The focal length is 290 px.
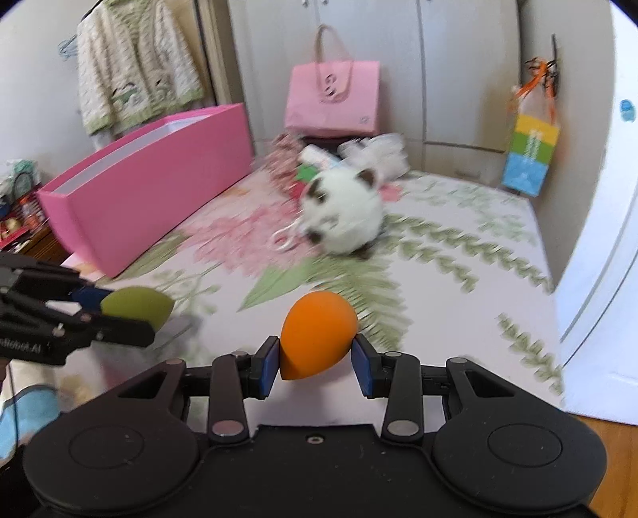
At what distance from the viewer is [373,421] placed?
0.503 feet

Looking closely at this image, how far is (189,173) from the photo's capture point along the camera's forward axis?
1.112 feet

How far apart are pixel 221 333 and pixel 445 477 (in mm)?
196

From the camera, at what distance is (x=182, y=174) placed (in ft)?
1.08

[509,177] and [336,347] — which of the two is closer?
[336,347]

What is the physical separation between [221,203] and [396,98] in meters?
0.85

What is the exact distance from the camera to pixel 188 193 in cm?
34.8

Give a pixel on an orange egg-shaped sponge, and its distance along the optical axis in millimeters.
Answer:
[317, 333], 135 millimeters

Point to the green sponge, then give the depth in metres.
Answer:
[136,305], 0.178 metres

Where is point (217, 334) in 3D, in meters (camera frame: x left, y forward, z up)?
(0.074, 0.214, -0.044)

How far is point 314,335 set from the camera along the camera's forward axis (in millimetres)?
135

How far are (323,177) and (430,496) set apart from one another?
0.23 meters

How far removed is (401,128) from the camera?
3.164 ft

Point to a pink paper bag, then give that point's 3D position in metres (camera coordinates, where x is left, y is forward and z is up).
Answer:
(333, 100), at (-0.059, 0.855, 0.580)

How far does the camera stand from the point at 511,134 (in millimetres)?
536

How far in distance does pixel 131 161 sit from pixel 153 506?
32.7cm

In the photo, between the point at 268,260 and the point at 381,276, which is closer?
the point at 381,276

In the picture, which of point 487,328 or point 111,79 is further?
point 111,79

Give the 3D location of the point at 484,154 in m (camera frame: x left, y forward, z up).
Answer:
(-0.628, 0.910, 0.456)

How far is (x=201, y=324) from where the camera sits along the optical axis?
0.729ft
